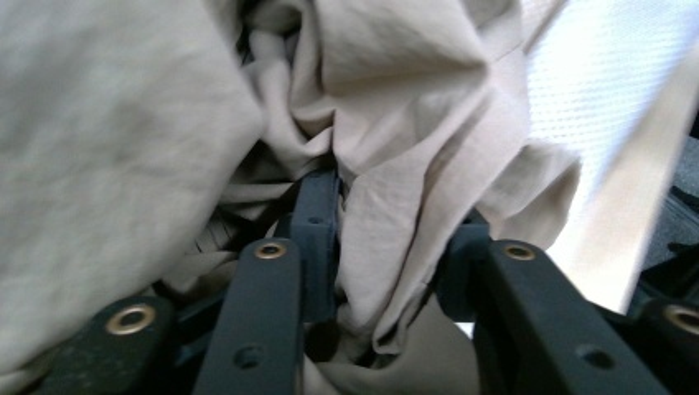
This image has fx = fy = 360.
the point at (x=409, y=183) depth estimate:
0.08 meters
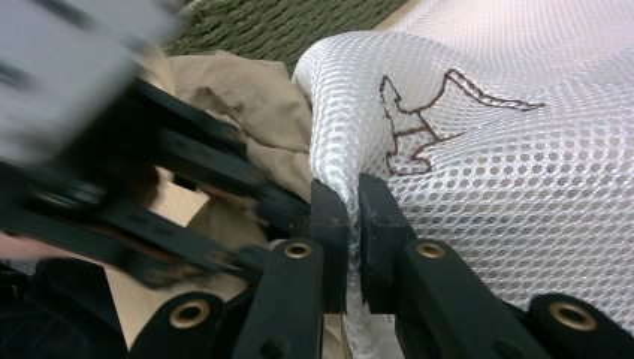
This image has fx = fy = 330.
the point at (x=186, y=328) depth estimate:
0.05 meters
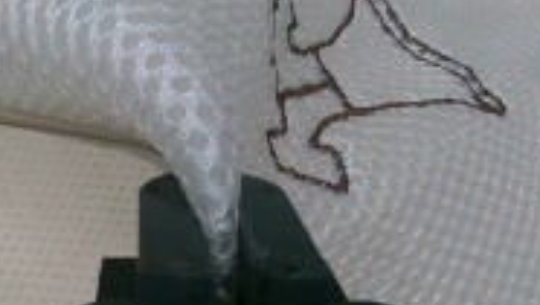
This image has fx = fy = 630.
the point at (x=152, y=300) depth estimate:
0.08 meters
